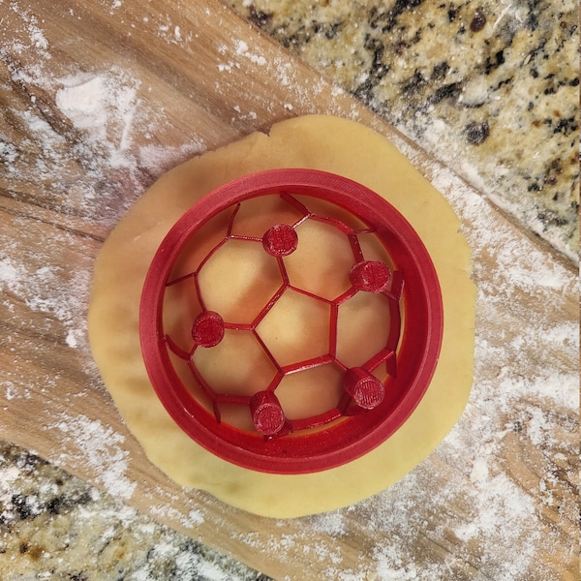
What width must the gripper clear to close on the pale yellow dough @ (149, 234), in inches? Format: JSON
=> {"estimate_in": 4.3}
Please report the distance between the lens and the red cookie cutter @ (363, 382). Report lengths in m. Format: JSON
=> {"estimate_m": 0.207}
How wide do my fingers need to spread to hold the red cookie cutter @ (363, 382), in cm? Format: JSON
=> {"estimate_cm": 7.9}
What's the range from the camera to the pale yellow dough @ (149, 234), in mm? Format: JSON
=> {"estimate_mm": 219}
